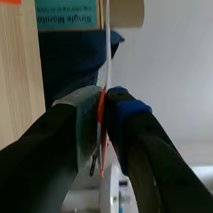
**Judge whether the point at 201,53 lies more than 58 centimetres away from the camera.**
yes

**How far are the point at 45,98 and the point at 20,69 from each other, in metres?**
0.212 metres

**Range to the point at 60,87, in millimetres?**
621 millimetres

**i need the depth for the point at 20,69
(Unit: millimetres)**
426 millimetres

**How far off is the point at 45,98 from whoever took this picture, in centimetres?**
63.4 centimetres

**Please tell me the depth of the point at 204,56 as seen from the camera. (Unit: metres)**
1.357 metres

